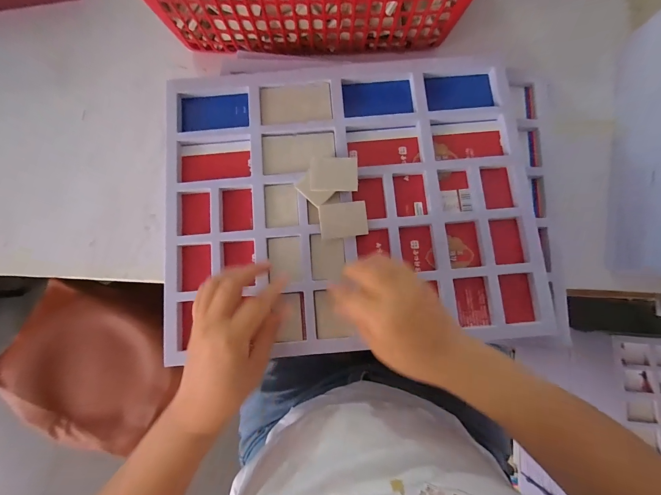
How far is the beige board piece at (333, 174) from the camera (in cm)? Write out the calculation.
Opposite edges: (308, 174), (358, 174)
Real size ≈ 5.6 cm
Size in pixels = 358 - 308 = 50 px
Focal length ≈ 300 px
Depth = focal length · real size / size in pixels = 300 · 5.6 / 50 = 33.6 cm
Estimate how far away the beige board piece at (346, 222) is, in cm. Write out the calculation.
Opposite edges: (319, 222), (367, 217)
Real size ≈ 5.4 cm
Size in pixels = √((367 - 319)² + (222 - 217)²) = 48 px
Depth = focal length · real size / size in pixels = 300 · 5.4 / 48 = 33.8 cm
